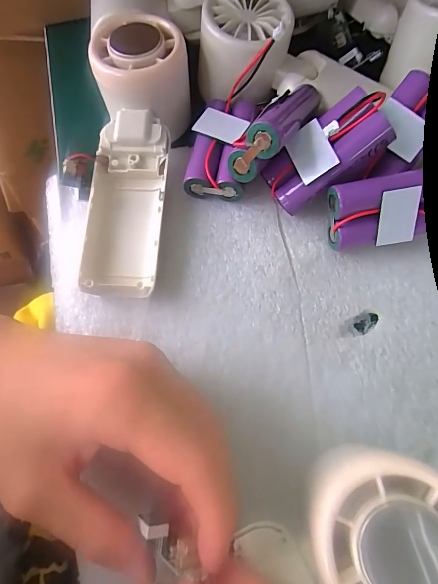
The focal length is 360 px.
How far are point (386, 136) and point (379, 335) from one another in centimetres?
10.3

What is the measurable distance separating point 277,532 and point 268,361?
0.247 feet

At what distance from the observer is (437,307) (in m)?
0.20

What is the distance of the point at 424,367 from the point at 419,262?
0.196ft

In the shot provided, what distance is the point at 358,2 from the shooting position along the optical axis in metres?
0.26

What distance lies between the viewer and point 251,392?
184 millimetres

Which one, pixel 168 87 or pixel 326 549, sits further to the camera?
pixel 168 87

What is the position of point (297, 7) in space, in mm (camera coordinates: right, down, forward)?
(52, -187, 237)

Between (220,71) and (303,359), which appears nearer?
(303,359)

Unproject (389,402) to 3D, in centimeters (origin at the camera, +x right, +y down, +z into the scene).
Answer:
(8.6, 5.6, 18.2)

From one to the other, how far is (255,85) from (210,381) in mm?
181

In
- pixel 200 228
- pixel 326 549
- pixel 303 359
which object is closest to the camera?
pixel 326 549

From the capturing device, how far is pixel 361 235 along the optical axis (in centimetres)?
19.7

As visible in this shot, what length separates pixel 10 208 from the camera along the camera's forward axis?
1.897ft

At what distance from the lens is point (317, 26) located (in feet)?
0.88

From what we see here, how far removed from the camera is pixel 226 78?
21.7cm

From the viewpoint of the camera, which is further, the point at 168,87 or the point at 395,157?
the point at 168,87

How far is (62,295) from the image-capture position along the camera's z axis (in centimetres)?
21.0

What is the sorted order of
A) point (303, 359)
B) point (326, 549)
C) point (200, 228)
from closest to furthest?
point (326, 549) → point (303, 359) → point (200, 228)

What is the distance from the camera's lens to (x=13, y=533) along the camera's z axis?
9.86 inches

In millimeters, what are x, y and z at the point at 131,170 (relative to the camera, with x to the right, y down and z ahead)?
(-52, -72, 214)

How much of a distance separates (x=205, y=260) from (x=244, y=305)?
0.04 meters

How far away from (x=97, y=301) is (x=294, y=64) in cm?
18.8
